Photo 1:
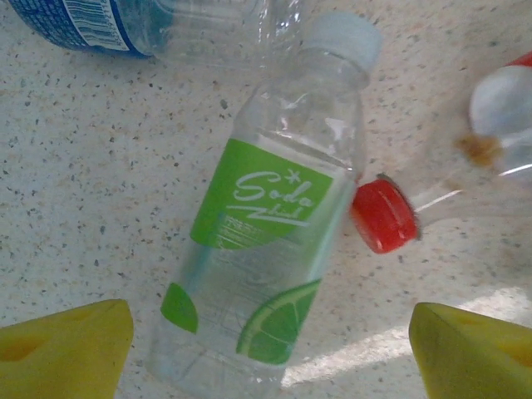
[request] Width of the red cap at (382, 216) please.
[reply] 0.023 m.
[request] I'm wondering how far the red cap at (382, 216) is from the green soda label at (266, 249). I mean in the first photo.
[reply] 0.049 m.
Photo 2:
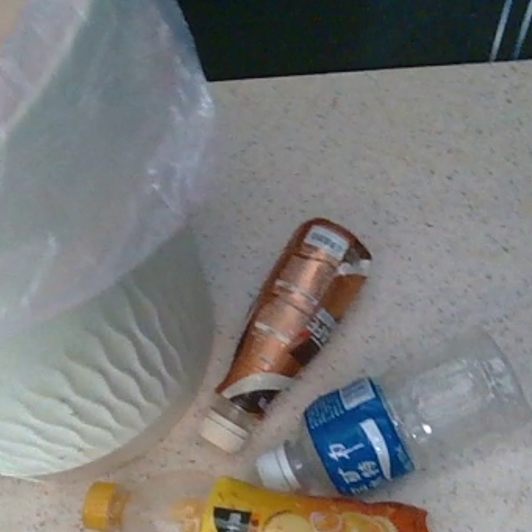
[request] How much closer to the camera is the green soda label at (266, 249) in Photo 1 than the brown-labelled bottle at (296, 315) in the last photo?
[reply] 0.280 m.
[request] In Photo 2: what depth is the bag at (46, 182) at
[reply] 0.164 m.
